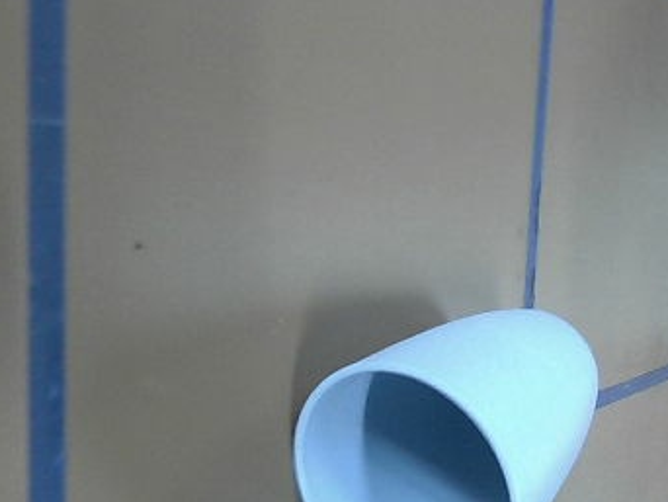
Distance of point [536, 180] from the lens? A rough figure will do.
403 millimeters.
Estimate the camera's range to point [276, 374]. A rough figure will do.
286 millimeters.
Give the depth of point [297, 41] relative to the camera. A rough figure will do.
283 millimeters.
